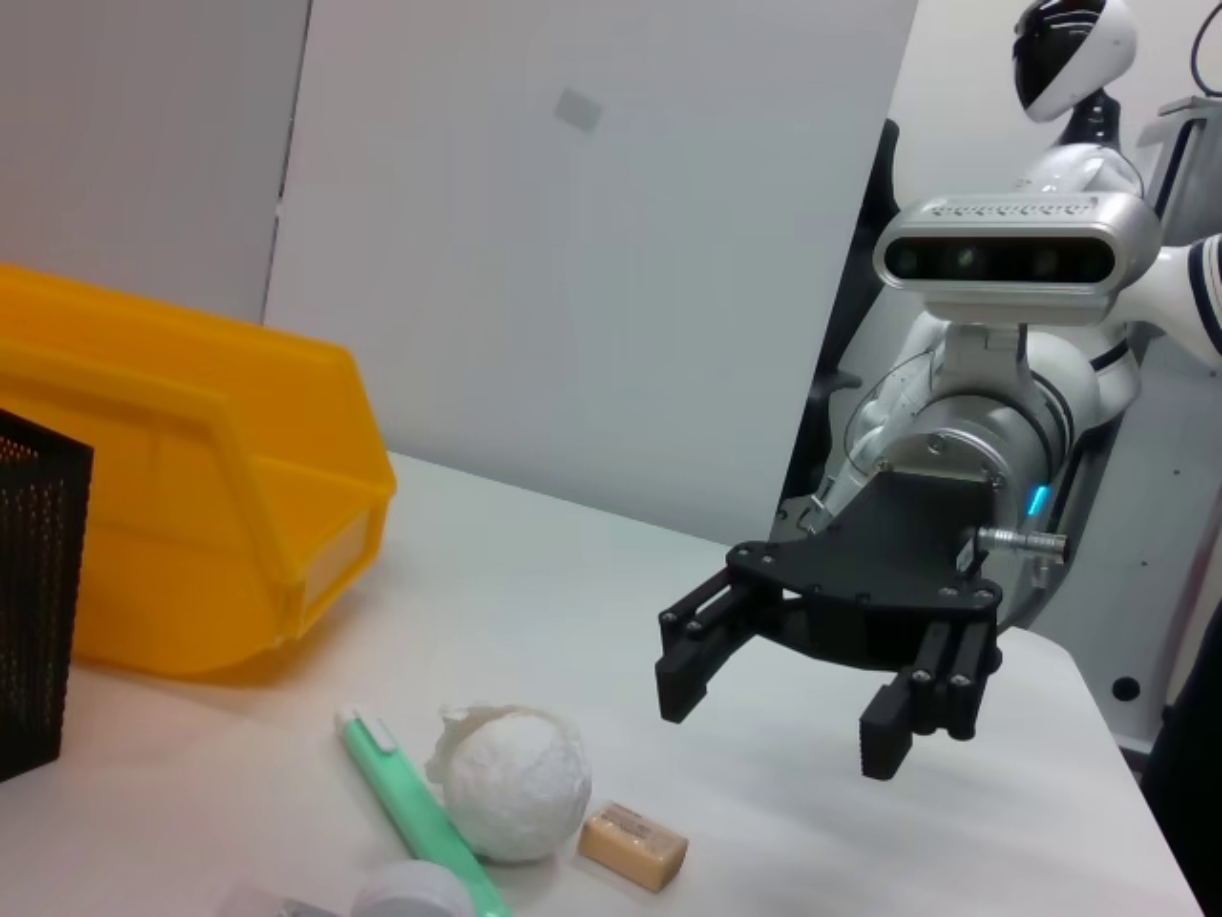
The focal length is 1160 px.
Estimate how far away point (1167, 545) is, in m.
1.939
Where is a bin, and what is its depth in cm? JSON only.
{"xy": [243, 478], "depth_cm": 42.3}
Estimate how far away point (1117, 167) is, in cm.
177.1
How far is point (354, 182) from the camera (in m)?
0.828
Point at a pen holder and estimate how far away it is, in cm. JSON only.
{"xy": [44, 467], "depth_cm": 34.5}
